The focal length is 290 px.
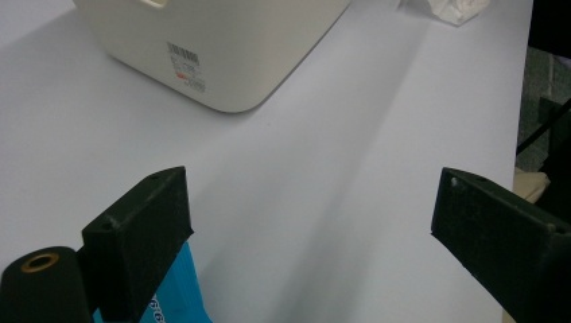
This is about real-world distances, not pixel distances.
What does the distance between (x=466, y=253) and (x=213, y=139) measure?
0.621 ft

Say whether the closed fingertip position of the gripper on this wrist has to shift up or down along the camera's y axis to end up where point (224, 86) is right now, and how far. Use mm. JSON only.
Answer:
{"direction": "up", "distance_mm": 59}

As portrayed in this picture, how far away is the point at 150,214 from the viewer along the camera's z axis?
0.073 meters

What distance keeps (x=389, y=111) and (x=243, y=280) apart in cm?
18.5

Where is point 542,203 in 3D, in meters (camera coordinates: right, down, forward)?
(0.308, 0.051, 0.348)

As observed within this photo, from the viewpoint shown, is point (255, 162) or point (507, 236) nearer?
point (507, 236)

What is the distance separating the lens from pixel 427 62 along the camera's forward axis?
0.977 feet

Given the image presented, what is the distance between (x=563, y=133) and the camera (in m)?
1.197

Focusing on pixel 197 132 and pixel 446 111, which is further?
pixel 446 111

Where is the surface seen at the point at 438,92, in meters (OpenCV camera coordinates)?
(0.145, -0.066, 0.276)

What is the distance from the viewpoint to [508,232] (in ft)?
0.212

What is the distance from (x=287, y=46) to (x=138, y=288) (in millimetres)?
198

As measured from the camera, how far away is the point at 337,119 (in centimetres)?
24.9

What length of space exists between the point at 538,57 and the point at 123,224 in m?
2.008

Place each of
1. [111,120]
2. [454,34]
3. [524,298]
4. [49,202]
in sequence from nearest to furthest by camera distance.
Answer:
1. [524,298]
2. [49,202]
3. [111,120]
4. [454,34]

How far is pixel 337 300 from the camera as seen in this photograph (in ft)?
0.571

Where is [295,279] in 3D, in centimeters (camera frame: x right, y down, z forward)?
(0.6, 7.2, 17.9)

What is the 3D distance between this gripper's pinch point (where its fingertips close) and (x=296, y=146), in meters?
0.119

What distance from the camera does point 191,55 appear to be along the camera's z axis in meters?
0.187

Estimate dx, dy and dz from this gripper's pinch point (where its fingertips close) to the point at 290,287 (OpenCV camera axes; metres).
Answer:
(-0.007, 0.068, 0.063)

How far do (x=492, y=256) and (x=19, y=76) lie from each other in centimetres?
34.1

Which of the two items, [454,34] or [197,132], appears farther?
[454,34]

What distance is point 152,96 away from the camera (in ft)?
0.808

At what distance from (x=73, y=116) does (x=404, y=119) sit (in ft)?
0.894

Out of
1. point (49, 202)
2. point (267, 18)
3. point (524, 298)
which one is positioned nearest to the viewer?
point (524, 298)

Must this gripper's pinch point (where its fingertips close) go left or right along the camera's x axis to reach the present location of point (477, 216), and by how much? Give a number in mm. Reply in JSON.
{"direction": "right", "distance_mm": 37}

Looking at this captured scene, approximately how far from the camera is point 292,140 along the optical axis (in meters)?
0.234
